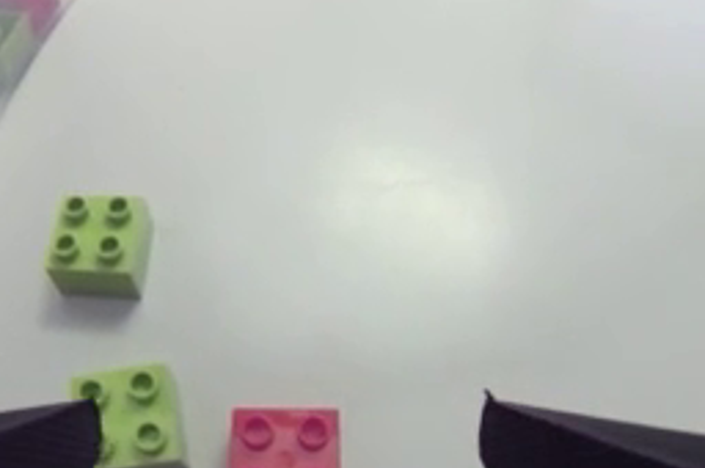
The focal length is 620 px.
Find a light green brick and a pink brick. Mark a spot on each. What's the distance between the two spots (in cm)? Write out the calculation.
Light green brick: at (133, 392), depth ≈ 17.9 cm
Pink brick: at (279, 439), depth ≈ 17.5 cm
Offset across the image ≈ 4.5 cm
Depth offset = 17.9 - 17.5 = 0.4 cm
Total distance = √(offset across the image² + depth offset²) = √(4.5² + 0.4²) = 4.5 cm
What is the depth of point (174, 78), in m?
0.276
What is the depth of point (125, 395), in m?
0.182
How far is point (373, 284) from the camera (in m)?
0.222
